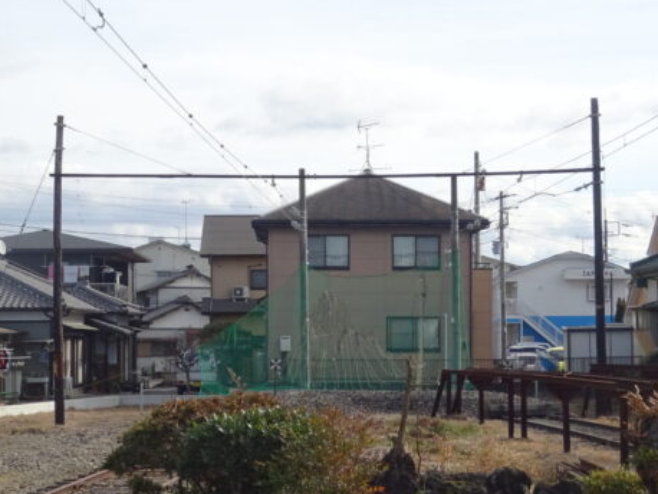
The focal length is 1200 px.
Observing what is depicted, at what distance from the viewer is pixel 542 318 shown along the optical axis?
77.1m

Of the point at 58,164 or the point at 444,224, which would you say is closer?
the point at 58,164

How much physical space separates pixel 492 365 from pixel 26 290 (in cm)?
1931

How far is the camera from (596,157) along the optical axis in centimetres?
2998

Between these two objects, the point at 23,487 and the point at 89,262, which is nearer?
the point at 23,487

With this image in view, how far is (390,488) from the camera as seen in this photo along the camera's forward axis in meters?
11.0

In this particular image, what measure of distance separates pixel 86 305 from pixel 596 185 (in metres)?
28.6

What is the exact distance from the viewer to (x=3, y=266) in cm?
5315

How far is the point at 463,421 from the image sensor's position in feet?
90.9

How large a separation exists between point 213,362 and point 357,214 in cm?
1018

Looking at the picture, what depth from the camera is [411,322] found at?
4318 cm

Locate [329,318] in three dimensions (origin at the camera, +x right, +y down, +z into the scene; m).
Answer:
(0.03, 2.42, 40.80)

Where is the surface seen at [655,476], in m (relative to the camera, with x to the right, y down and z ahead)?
(2.92, 2.04, 10.66)

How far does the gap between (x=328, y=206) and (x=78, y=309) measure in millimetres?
11634

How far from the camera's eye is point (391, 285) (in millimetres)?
43370

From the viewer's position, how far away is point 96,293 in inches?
2224

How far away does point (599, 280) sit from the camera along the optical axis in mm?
30105

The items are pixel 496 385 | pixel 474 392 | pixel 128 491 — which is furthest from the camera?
pixel 474 392

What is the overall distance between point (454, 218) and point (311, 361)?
6325mm

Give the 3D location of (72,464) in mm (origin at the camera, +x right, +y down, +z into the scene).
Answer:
(-4548, 3861, 21293)

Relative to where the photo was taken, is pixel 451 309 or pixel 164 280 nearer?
pixel 451 309

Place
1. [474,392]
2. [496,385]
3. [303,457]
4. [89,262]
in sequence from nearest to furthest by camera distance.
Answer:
[303,457] < [496,385] < [474,392] < [89,262]

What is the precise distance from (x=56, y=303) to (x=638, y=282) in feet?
65.8
